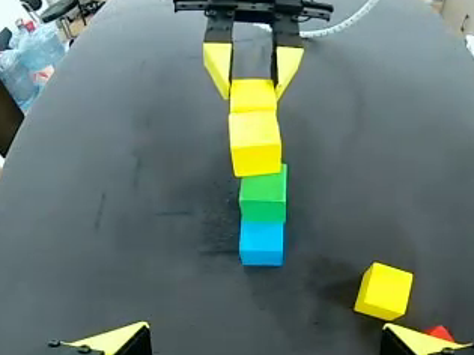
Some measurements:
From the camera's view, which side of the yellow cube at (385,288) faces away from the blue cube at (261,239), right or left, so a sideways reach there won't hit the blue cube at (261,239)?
right
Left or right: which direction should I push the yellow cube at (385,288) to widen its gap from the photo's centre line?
right
